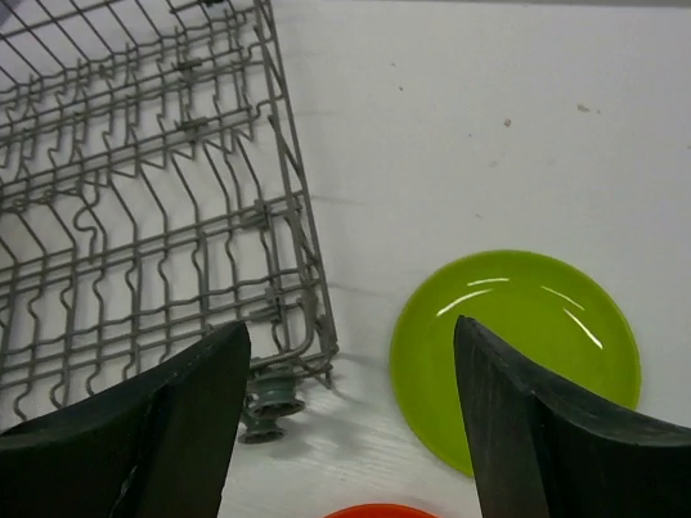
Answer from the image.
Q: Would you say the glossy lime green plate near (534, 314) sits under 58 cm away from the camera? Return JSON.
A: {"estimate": true}
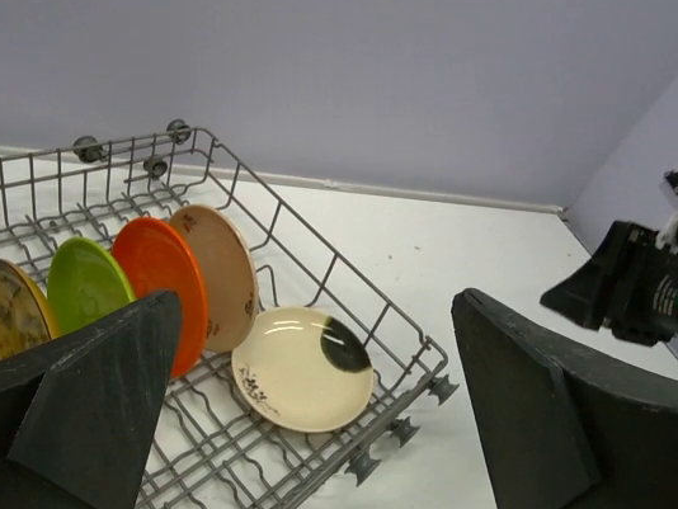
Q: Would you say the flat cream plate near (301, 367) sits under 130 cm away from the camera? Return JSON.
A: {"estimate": true}
